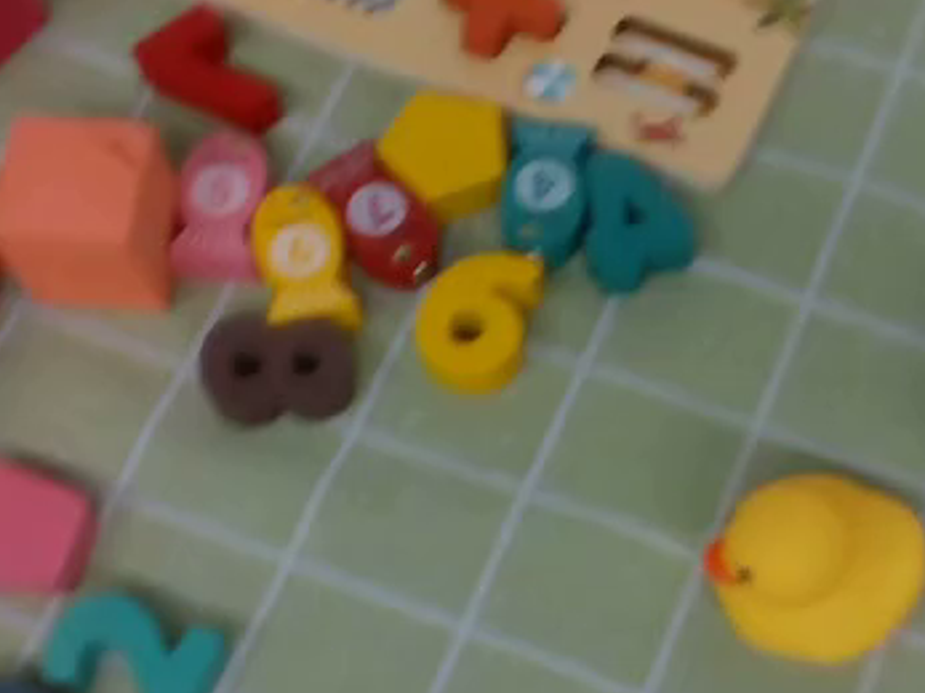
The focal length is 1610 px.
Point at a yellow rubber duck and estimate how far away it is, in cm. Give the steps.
Location: (822, 566)
Edges: (774, 654), (861, 480)
Size in pixels = sqrt((861 - 774)^2 + (654 - 480)^2) = 195 px
Real size ≈ 5.0 cm
Depth = focal length * real size / size in pixels = 1610 * 5.0 / 195 = 41.3 cm
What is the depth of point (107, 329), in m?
0.444
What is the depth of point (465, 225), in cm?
45.1
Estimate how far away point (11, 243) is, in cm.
40.6
